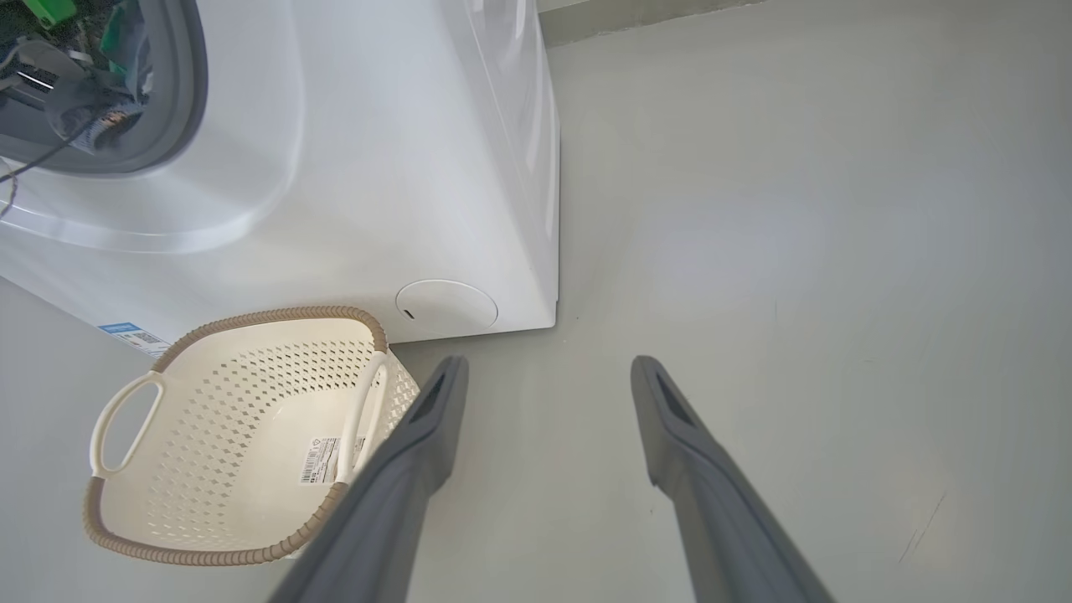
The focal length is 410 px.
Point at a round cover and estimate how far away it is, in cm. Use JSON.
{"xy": [446, 304], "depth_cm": 44.4}
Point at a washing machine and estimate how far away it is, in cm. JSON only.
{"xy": [378, 168], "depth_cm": 29.6}
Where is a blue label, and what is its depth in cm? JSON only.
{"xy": [125, 328], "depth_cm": 50.6}
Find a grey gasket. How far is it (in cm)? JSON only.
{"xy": [188, 100], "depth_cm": 27.3}
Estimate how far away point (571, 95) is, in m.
0.773
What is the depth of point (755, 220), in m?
0.512
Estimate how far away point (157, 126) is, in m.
0.287
